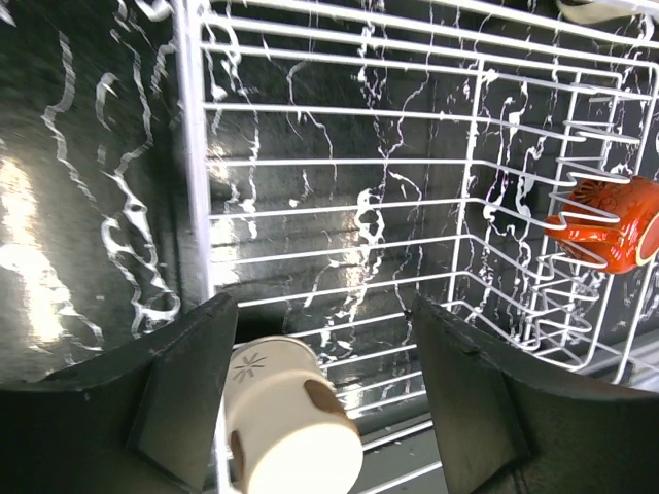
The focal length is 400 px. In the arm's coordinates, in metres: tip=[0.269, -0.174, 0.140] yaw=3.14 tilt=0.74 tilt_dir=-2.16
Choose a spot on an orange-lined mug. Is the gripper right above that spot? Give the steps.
Orange-lined mug: at (628, 244)
Where the gripper would land: (238, 231)
Gap right in the image ~ 0.272 m
Gap up in the image ~ -0.015 m
Image right, in the arm's axes = (cos(yaw), sin(yaw)) = (cos(3.14), sin(3.14)) = (-1.000, 0.002)
Image up, in the arm's axes = (-sin(yaw), cos(yaw)) = (-0.002, -1.000)
Move = gap right * image right + gap up * image up = 0.272 * (-1.000, 0.002) + (-0.015) * (-0.002, -1.000) = (-0.272, 0.016) m
New position = tip + move = (0.269, -0.174) + (-0.272, 0.016) = (-0.003, -0.158) m
Length of the move = sqrt((-0.272)**2 + 0.016**2) = 0.272 m
Lined up (within 0.02 m)? 0.272 >= 0.02, so no
